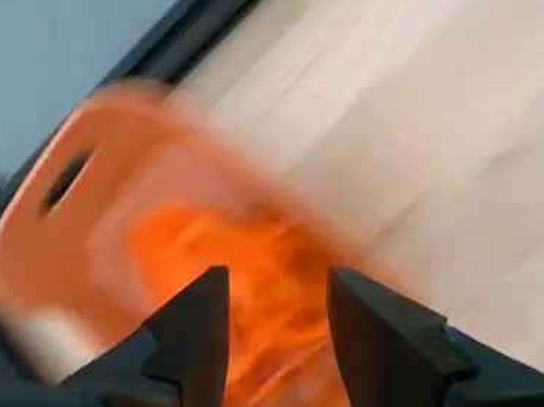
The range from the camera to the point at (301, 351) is 7 inches.
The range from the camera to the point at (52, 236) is 8 inches.
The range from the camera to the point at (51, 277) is 8 inches.
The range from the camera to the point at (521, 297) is 8 inches.
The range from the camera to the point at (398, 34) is 8 inches.
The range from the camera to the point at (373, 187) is 8 inches.
